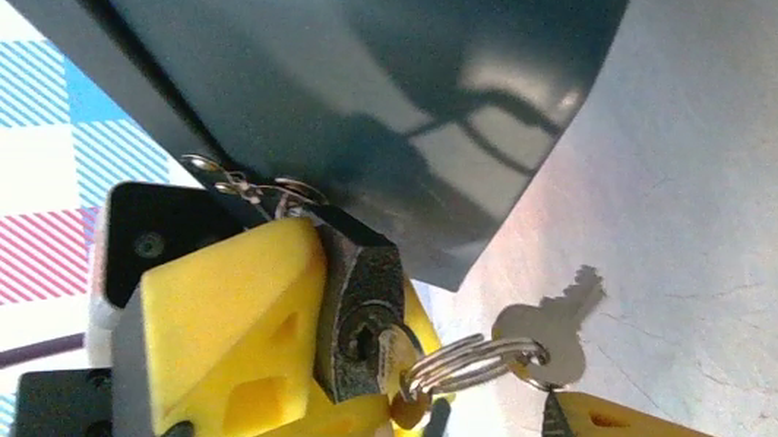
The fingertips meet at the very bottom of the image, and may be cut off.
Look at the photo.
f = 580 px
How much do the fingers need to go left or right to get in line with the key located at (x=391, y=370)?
0.014 m left
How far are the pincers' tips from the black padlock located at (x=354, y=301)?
approximately 0.028 m
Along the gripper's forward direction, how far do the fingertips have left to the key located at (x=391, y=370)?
approximately 0.012 m
